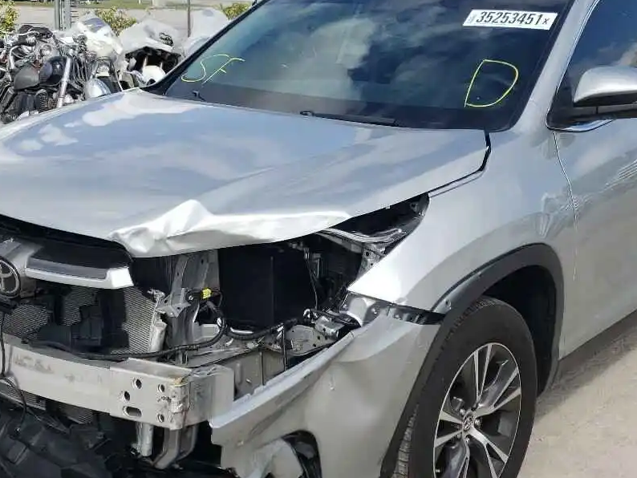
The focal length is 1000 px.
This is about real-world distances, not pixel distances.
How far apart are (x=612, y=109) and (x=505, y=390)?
1036 millimetres

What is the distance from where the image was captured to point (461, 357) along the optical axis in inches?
119

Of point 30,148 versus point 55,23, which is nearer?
point 30,148

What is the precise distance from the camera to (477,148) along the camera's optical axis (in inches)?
126

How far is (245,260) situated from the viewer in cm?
283

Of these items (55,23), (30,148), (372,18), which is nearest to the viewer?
(30,148)

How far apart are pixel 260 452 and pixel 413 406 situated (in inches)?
19.3

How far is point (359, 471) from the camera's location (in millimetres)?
2838

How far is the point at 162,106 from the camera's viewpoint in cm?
388

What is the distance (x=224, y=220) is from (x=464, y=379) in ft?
3.25

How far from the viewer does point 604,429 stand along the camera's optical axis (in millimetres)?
4210

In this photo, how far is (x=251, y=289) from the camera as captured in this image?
112 inches

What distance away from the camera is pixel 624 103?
3.42m

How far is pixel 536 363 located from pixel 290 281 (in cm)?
112

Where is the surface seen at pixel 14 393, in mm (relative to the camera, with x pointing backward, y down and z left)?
(-3092, 471, 929)

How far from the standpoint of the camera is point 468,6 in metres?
3.94

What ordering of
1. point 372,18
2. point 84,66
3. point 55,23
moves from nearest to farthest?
point 372,18
point 84,66
point 55,23

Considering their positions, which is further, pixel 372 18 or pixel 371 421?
pixel 372 18

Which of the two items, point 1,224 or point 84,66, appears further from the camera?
point 84,66

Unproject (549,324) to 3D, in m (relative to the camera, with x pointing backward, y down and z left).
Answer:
(-3.53, 0.30, -0.81)

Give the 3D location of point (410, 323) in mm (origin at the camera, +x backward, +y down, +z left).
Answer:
(-2815, 237, -258)

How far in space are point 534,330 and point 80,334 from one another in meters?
1.59

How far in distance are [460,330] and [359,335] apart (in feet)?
1.38
